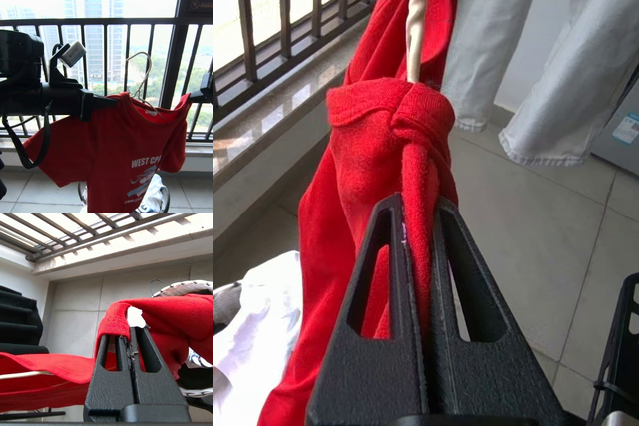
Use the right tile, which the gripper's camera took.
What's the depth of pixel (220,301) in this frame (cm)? 65.5
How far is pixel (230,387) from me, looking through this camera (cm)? 58.9
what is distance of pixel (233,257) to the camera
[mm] 1075
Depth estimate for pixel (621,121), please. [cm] 142.4
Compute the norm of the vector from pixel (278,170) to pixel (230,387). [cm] 67.1
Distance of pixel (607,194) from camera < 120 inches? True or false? True.
